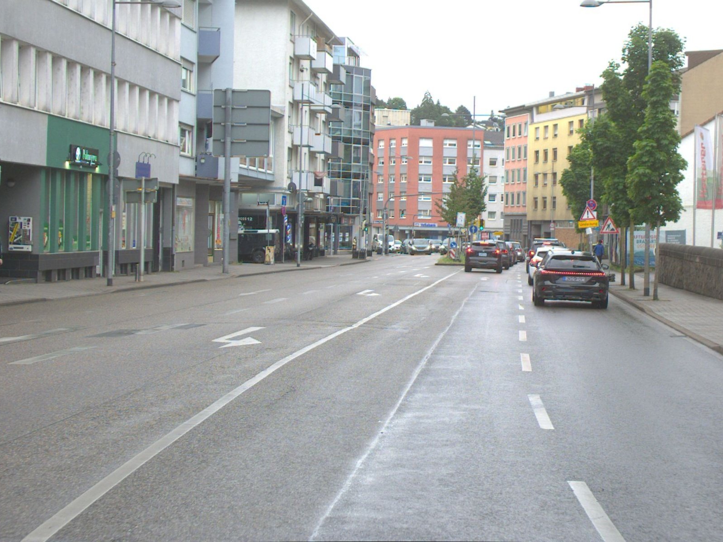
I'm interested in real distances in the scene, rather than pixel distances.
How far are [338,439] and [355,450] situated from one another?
1.95 ft

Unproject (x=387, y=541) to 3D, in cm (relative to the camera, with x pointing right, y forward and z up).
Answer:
(14, 831, -144)

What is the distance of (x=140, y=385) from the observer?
1584 centimetres

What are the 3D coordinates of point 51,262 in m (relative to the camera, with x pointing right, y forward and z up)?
(-9.30, 46.61, 0.26)

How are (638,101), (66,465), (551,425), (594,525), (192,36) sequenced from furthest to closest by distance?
(192,36), (638,101), (551,425), (66,465), (594,525)

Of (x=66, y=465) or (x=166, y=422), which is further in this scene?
(x=166, y=422)

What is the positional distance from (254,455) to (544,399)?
5712 mm

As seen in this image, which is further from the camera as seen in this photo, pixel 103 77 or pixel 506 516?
pixel 103 77

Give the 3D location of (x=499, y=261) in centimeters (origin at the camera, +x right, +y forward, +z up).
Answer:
(684, 7629, 45)

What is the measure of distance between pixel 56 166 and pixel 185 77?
681 inches

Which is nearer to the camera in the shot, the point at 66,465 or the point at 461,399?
the point at 66,465

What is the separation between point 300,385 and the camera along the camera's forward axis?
53.8 feet

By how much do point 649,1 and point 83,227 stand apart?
19031mm

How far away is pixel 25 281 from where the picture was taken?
44391mm

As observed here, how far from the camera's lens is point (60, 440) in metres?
11.6

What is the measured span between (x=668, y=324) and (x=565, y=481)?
22260 millimetres

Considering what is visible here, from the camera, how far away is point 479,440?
498 inches

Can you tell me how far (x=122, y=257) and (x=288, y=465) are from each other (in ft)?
145

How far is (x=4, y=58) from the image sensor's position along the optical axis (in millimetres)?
41464

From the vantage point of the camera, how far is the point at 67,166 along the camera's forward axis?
47259 mm

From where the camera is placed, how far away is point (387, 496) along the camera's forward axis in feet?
32.5

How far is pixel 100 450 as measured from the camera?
11244mm

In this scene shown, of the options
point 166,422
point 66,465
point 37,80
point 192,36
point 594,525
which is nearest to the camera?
point 594,525
